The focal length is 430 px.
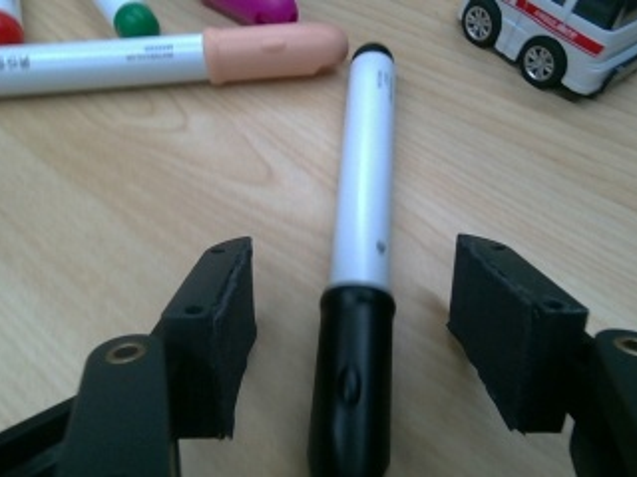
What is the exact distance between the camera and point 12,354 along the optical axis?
0.10 meters

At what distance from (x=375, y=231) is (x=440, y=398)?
42mm

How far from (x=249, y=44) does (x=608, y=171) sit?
0.12 m

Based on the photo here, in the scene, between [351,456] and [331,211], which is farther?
[331,211]

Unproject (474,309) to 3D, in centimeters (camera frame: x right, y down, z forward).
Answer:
(2.9, 1.3, 8.1)

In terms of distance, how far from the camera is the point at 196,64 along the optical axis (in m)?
0.14

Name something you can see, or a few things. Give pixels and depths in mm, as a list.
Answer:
- black-capped marker [361, 199]: 113 mm

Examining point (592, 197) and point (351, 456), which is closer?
point (351, 456)

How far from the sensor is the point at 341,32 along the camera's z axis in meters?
0.15

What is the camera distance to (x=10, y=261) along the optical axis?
11.6 centimetres

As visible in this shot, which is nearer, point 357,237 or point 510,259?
point 510,259

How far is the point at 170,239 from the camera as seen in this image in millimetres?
120

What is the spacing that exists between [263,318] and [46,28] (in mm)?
150

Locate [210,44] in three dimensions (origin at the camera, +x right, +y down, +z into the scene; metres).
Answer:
(-0.035, -0.063, 0.140)

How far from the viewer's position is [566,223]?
4.79 inches

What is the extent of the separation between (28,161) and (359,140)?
4.04 inches

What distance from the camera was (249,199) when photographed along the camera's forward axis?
0.13m

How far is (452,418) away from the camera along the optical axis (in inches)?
3.80
